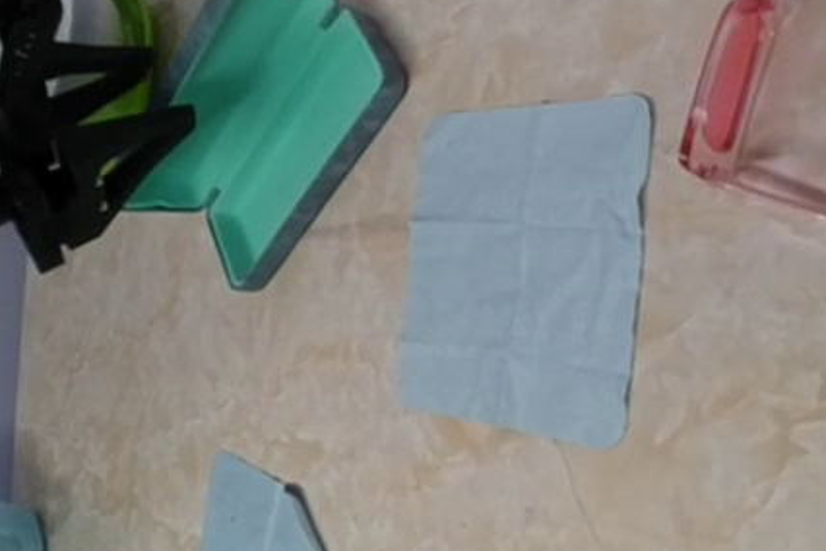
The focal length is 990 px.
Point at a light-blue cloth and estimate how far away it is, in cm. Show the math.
Position in the image: (528, 216)
Edge pixels: (509, 427), (539, 107)
Apparent size = √((539 - 509)² + (427 - 107)²) = 321 px
Physical size ≈ 13.6 cm
Depth = focal length · physical size / apparent size = 990 · 13.6 / 321 = 41.9 cm
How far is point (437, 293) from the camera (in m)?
0.450
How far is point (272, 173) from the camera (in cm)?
54.9
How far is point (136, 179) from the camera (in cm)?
47.2
